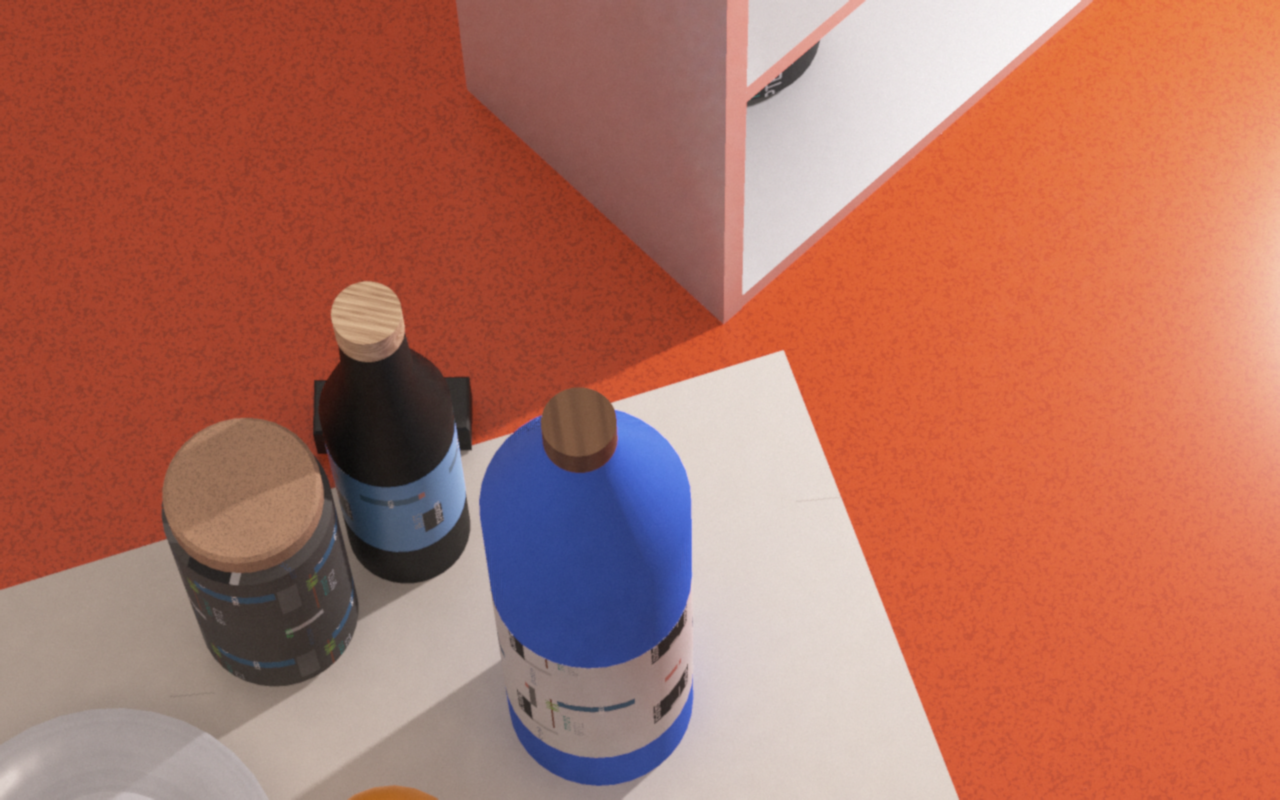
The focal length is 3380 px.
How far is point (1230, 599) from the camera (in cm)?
162.5
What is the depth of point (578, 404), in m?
1.331
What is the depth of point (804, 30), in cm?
151.4
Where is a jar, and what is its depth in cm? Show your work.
Pixel: (260, 551)
Endpoints: (179, 572), (341, 531)
Size in the image = √((341 - 179)² + (572 - 531)²) = 167 px
Physical size ≈ 7.5 cm
Distance = focal length × physical size / size in the image = 3380 × 7.5 / 167 = 151.8 cm
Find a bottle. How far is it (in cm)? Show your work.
Pixel: (392, 443)
Endpoints: (325, 443), (454, 421)
Size in the image = √((454 - 325)² + (443 - 421)²) = 131 px
Physical size ≈ 5.8 cm
Distance = focal length × physical size / size in the image = 3380 × 5.8 / 131 = 149.6 cm
